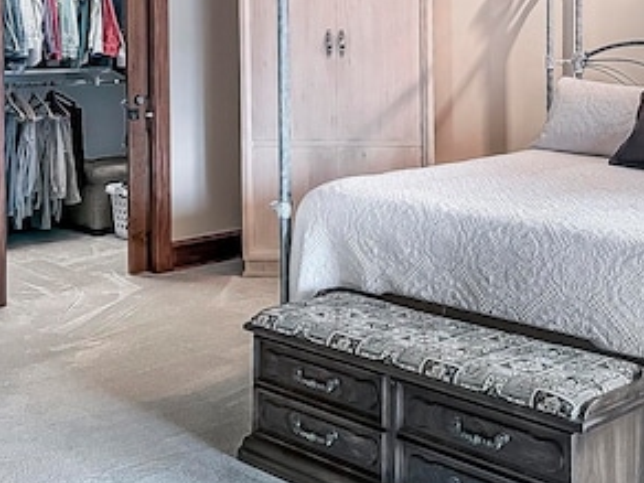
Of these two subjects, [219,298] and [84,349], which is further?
[219,298]

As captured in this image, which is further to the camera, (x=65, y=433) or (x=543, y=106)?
(x=543, y=106)

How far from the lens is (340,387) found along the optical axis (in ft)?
11.0

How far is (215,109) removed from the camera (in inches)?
270

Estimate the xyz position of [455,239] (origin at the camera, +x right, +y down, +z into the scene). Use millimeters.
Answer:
(414, -7, 3639)

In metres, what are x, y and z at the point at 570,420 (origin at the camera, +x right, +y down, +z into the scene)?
(0.58, 0.42, 2.76)

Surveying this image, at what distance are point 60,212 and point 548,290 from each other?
16.8ft

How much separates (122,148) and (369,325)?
5176mm

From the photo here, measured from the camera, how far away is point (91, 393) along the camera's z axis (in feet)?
14.3

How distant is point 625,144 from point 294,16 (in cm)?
222

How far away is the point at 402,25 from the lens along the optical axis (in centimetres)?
638

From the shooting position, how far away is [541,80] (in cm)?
625

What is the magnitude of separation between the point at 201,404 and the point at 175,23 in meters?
2.99

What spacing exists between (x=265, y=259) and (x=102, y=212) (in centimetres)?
176

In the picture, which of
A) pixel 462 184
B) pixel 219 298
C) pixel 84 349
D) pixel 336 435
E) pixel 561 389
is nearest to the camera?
pixel 561 389

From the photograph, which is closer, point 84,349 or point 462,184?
point 462,184

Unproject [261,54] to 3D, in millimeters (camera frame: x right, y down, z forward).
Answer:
(-334, -1031, 6408)

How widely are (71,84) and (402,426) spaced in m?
5.26

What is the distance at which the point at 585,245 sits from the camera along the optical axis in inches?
131

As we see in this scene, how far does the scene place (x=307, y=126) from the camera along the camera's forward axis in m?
6.47

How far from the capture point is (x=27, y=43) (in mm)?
6882

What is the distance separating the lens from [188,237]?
6.80 metres

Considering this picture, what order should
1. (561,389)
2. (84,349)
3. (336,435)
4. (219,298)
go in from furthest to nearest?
1. (219,298)
2. (84,349)
3. (336,435)
4. (561,389)
